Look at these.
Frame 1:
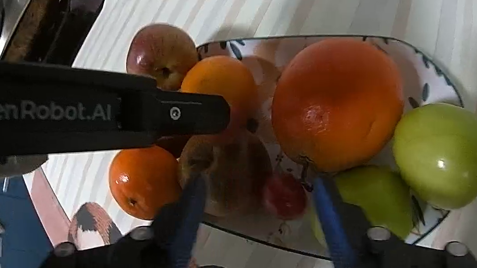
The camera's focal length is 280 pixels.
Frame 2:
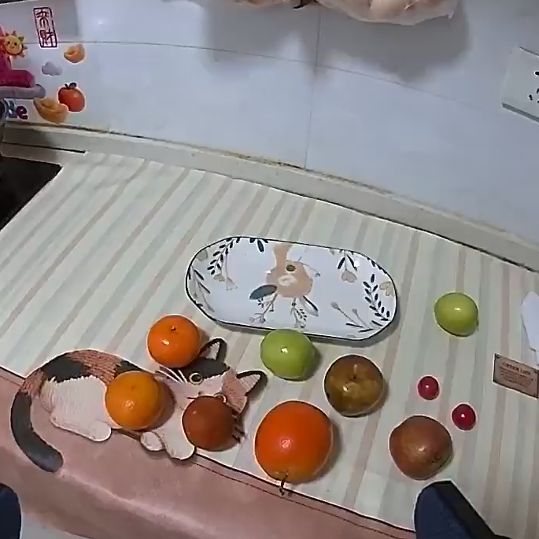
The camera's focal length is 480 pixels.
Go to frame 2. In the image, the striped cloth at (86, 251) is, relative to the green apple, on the left.
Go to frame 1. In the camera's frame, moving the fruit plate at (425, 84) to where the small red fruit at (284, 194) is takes 9.7 centimeters to the left, 7.2 centimeters down and 0.8 centimeters forward.
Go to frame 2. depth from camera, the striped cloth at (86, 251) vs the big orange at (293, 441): farther
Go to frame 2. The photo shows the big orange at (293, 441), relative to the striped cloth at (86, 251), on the right.
